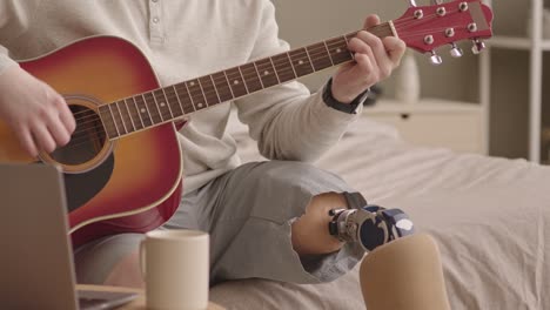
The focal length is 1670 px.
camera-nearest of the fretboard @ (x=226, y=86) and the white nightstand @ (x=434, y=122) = The fretboard
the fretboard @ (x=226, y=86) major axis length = 0.5 meters
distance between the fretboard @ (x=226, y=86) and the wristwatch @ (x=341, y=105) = 0.2 meters
